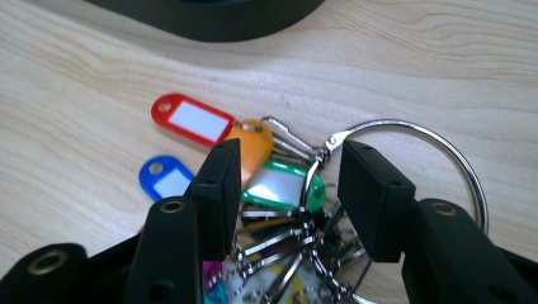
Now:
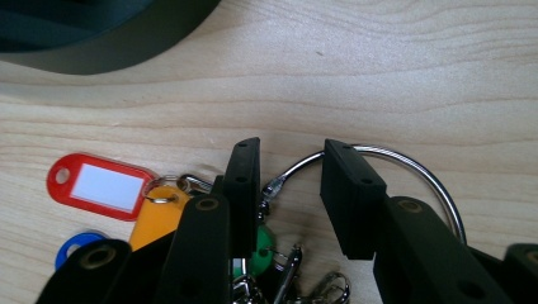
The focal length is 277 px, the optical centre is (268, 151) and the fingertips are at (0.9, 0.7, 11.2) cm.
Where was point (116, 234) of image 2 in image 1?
[189, 163]
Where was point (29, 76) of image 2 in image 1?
[159, 36]
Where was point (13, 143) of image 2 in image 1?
[129, 80]
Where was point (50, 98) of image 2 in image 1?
[169, 52]
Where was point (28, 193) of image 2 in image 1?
[129, 118]
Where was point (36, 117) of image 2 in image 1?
[154, 64]
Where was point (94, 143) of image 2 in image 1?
[193, 89]
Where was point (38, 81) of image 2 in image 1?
[164, 40]
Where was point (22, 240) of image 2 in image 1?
[110, 154]
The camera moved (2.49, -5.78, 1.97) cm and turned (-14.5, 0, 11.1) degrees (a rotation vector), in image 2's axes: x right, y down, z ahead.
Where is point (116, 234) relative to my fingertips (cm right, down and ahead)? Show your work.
Match in image 1: (189, 163)
Lens distortion: small
Without the rotation = (189, 163) rotated by (14.5, 0, -11.1) degrees = (185, 108)
Parallax in y = 108 - 234 = -126 px
Pixels from centre = 108 - 151 = -43 px
Depth = (focal length * move down - pixels from centre * move ahead) / parallax = (277 * (-5.78) - (-43) * 1.97) / (-126) = (-1601.06 - (-84.71)) / (-126) = -1516.35 / (-126) = 12.0 cm
Right of the camera = (x - centre x) * depth / focal length = (116 - 268) * 12.0 / 277 = -6.6 cm
Down from the camera = (y - centre y) * depth / focal length = (234 - 151) * 12.0 / 277 = 3.6 cm
Offset = (right, down, depth) - fingertips = (-6.6, 3.6, 12.0) - (0.9, 0.7, 11.2) = (-7.5, 2.9, 0.8) cm
If I closed now, would that point be between the fingertips? no
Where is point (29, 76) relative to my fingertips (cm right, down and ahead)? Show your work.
Match in image 1: (159, 36)
Lens distortion: small
Without the rotation = (159, 36) rotated by (14.5, 0, -11.1) degrees = (113, -29)
Parallax in y = -29 - 76 = -105 px
Pixels from centre = -29 - 151 = -180 px
Depth = (focal length * move down - pixels from centre * move ahead) / parallax = (277 * (-5.78) - (-180) * 1.97) / (-105) = (-1601.06 - (-354.6)) / (-105) = -1246.46 / (-105) = 11.9 cm
Right of the camera = (x - centre x) * depth / focal length = (29 - 268) * 11.9 / 277 = -10.3 cm
Down from the camera = (y - centre y) * depth / focal length = (76 - 151) * 11.9 / 277 = -3.2 cm
Offset = (right, down, depth) - fingertips = (-10.3, -3.2, 11.9) - (0.9, 0.7, 11.2) = (-11.2, -3.9, 0.7) cm
If I closed now, would that point be between the fingertips? no
